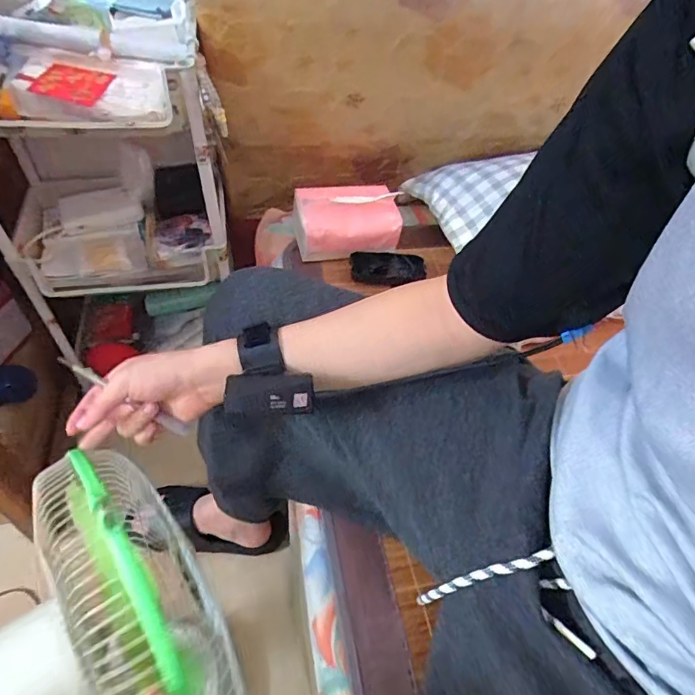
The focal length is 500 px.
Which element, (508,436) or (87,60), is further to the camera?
(87,60)

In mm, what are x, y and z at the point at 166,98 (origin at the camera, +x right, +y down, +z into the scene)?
(-207, -285, 567)

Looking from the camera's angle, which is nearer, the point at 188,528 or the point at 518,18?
the point at 518,18

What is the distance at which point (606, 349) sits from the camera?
0.384 m

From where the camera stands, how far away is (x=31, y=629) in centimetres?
40.7

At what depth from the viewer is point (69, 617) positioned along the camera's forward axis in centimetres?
41.4

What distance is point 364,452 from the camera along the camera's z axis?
438 mm

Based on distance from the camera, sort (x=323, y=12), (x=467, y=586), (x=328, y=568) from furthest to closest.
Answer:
(x=323, y=12) > (x=328, y=568) > (x=467, y=586)

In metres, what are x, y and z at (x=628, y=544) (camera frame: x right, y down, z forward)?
(0.172, 0.120, 0.303)

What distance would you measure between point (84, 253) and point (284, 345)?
0.505 meters

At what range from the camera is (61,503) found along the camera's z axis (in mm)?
452

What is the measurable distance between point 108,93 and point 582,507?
62.4cm

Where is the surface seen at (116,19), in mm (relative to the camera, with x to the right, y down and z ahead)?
(-282, -401, 607)

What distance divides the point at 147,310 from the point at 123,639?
682mm

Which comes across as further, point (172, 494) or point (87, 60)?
point (172, 494)

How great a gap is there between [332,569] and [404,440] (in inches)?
5.91

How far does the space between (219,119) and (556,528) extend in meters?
0.550

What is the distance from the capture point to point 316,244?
730 mm

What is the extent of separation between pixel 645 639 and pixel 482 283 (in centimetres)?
24.1

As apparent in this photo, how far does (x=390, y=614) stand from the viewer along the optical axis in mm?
446

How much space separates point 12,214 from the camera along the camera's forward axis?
0.800 metres

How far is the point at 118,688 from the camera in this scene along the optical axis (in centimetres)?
38.5

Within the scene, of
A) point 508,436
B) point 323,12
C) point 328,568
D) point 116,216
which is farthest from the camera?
point 116,216
